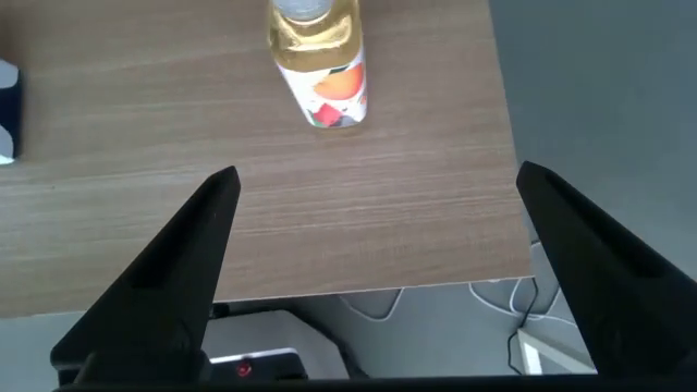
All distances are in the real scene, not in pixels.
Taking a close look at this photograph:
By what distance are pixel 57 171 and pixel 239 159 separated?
0.576 ft

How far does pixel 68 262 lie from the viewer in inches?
12.19

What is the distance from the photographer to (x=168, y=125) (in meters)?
0.337

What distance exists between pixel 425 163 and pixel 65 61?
380 mm

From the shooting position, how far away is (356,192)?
12.56 inches

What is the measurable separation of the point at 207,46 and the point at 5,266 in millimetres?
272

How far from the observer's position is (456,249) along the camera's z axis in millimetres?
307

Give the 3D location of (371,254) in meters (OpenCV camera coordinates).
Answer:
(0.021, 0.052, 0.308)

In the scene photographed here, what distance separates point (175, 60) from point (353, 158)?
207 mm

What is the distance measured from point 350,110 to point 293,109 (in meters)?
0.067

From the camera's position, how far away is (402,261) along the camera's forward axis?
12.06 inches

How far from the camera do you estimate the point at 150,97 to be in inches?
13.61

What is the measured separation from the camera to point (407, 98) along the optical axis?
33.4 cm

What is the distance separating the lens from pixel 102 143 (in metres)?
0.336

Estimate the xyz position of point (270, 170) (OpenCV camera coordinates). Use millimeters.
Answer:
(-71, -21, 323)

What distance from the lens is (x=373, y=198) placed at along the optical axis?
31.8 centimetres

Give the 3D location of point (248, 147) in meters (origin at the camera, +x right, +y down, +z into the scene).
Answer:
(-0.092, -0.043, 0.328)

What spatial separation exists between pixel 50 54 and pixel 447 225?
436mm
